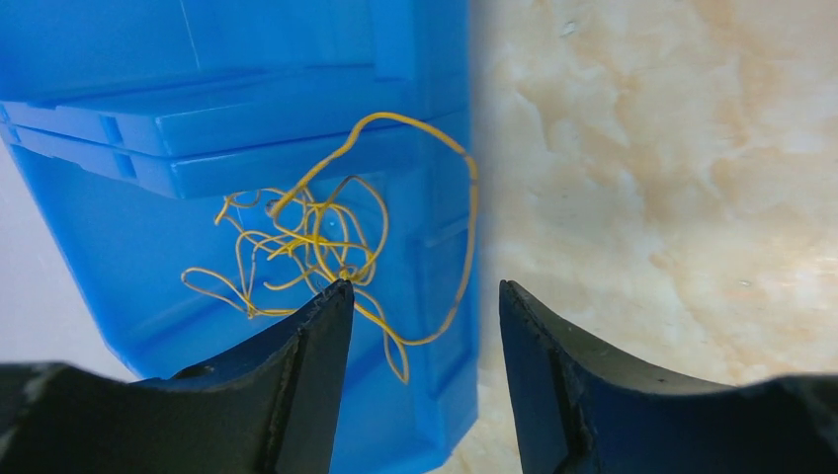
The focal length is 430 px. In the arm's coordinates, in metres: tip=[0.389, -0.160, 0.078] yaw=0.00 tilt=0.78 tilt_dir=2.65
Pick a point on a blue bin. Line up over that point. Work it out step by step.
Blue bin: pixel (126, 74)
Where the gripper would land: (446, 278)
Gap right in the picture ≈ -0.222 m
Gap up in the picture ≈ 0.050 m
Picture right, in the arm's axes = (cos(yaw), sin(yaw)) = (cos(0.00), sin(0.00)) = (1.000, 0.000)
Picture up, in the arm's axes = (-sin(yaw), cos(yaw)) = (0.000, 1.000)
Move = gap right * picture right + gap up * picture up = -0.222 * (1.000, 0.000) + 0.050 * (0.000, 1.000) = (-0.222, 0.050) m
Target = tip + move = (0.389, -0.160) + (-0.222, 0.050) = (0.167, -0.110) m
Distance to move = sqrt((-0.222)^2 + 0.050^2) = 0.228 m
Lined up before the move (within 0.02 m)? 0.228 >= 0.02, so no
